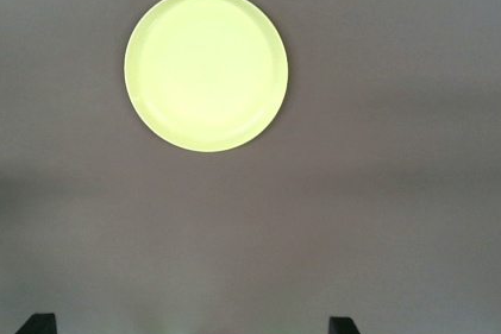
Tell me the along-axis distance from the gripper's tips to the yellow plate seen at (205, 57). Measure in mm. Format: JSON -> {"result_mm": 384}
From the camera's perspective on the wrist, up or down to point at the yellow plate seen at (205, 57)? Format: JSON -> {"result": "up"}
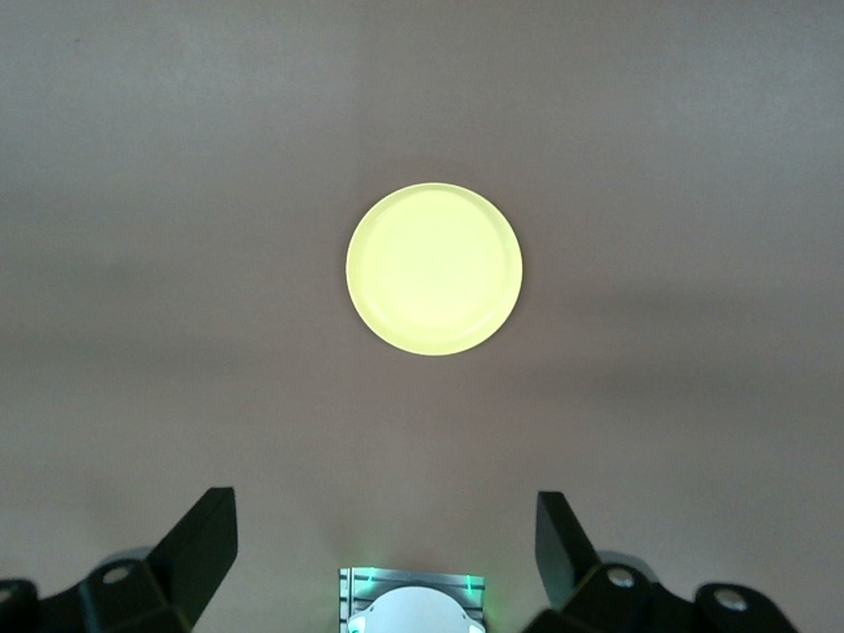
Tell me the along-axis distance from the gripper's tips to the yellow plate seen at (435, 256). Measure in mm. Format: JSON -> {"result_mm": 397}
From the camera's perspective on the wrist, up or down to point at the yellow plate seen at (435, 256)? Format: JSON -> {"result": "up"}
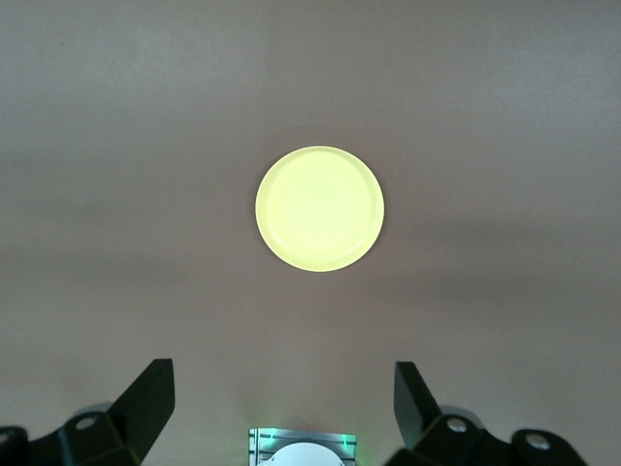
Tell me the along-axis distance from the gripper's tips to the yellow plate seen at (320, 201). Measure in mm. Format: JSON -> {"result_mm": 401}
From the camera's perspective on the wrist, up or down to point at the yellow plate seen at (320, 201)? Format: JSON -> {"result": "up"}
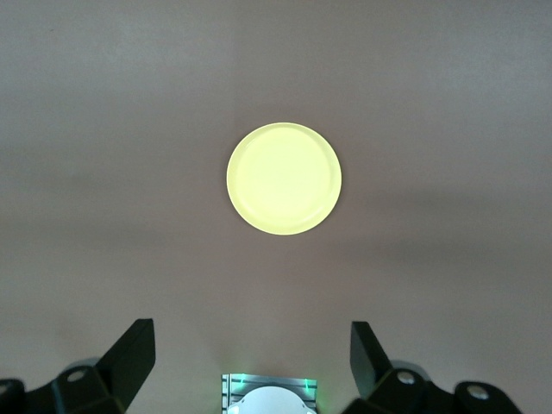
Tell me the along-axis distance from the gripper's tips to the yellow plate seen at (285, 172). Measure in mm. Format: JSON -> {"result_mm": 398}
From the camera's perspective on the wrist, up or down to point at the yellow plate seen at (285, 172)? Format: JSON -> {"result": "up"}
